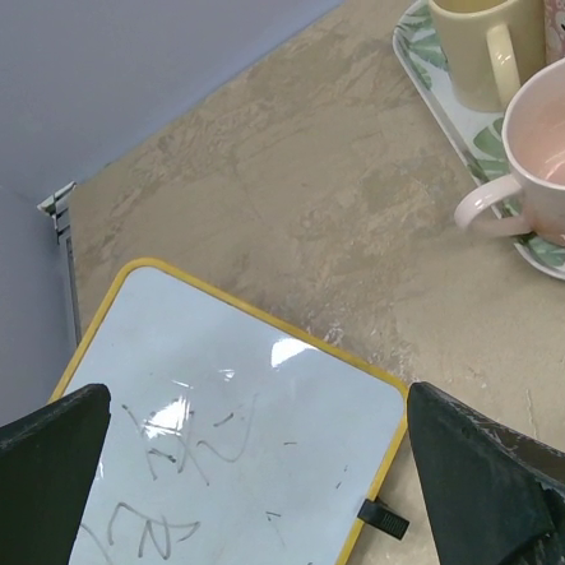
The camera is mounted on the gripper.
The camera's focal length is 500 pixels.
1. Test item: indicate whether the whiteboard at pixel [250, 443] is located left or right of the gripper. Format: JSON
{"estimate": "left"}
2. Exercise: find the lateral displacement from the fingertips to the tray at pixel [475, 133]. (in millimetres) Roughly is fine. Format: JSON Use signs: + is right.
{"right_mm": 161}
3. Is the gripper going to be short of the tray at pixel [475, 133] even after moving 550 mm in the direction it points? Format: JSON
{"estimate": false}
